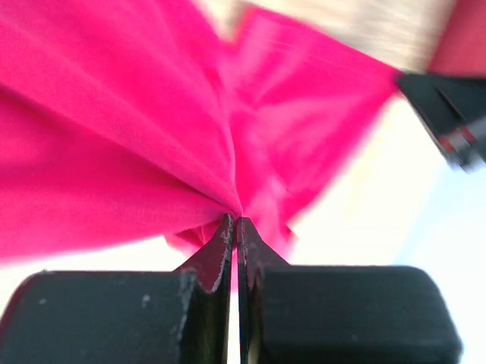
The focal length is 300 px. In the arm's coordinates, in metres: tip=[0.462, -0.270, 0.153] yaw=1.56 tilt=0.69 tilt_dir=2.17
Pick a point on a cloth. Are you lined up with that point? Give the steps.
Cloth: at (147, 127)
Spot straight below the gripper: (162, 154)
Error right in the image ~ -0.007 m
Error up in the image ~ 0.022 m
Image right, in the arm's axes = (cos(yaw), sin(yaw)) = (cos(1.56), sin(1.56)) = (0.011, 1.000)
Image up, in the arm's axes = (-sin(yaw), cos(yaw)) = (-1.000, 0.011)
Move = error right * image right + error up * image up = -0.007 * (0.011, 1.000) + 0.022 * (-1.000, 0.011) = (-0.022, -0.007) m
Goal = tip + move = (0.462, -0.270) + (-0.022, -0.007) = (0.440, -0.277) m
Distance to move = sqrt((-0.022)**2 + (-0.007)**2) = 0.023 m
Lined up (within 0.02 m)? 0.023 >= 0.02, so no
